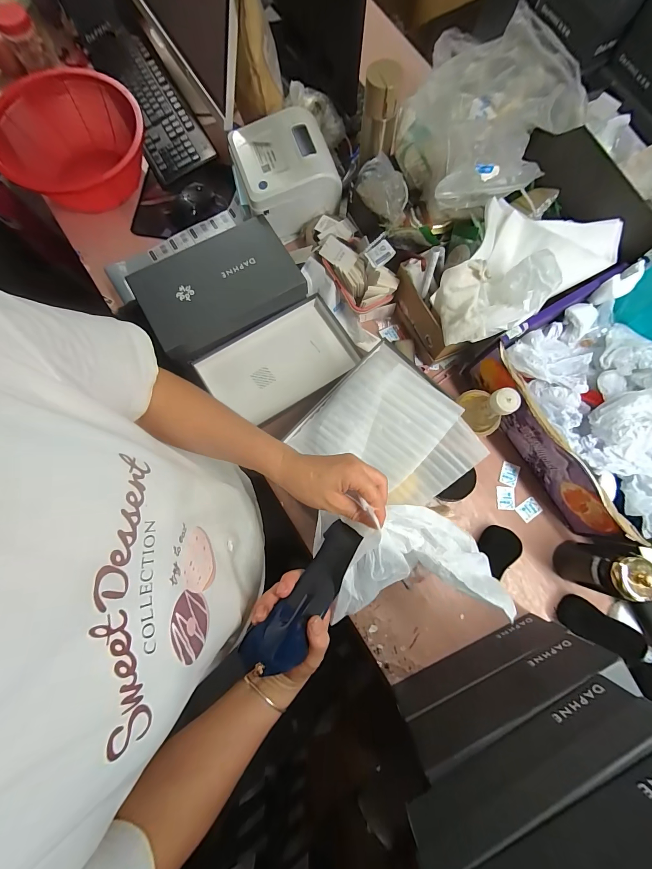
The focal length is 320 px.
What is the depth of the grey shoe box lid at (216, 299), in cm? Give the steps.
Edge pixels: (149, 325), (289, 253)
Real size ≈ 31.4 cm
Apparent size = sqrt((289 - 149)^2 + (325 - 253)^2) = 157 px
Depth = focal length * real size / apparent size = 320 * 31.4 / 157 = 64.0 cm
